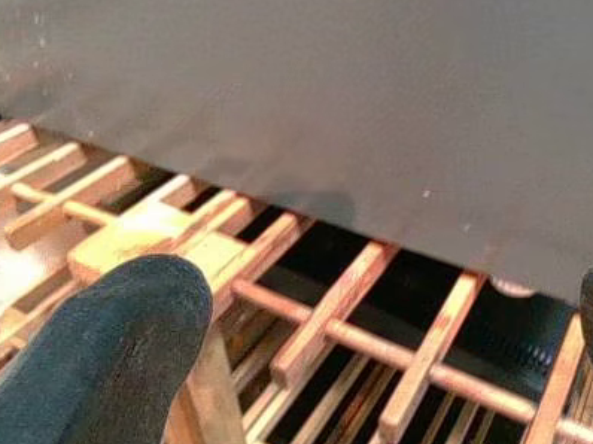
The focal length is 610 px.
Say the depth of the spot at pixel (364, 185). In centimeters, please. Maybe 27.6 centimeters.
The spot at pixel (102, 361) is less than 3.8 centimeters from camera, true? no
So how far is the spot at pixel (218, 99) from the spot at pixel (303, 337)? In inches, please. Looks like 4.8 inches.
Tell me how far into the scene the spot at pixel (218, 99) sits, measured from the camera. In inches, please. Roughly 11.6 inches from the viewpoint.
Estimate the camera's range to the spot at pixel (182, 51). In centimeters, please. It's about 28.9 centimeters away.
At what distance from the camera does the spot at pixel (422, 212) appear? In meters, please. I'd estimate 0.266 meters.
